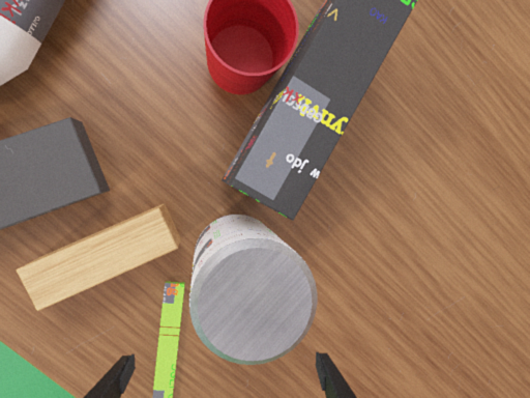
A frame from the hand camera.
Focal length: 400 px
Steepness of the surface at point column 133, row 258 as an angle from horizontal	0°
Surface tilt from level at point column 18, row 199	0°
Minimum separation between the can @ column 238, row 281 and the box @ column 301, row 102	1.3 cm
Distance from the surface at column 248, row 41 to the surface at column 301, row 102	12.0 cm
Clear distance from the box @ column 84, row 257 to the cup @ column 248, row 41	9.7 cm
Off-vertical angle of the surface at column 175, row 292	90°
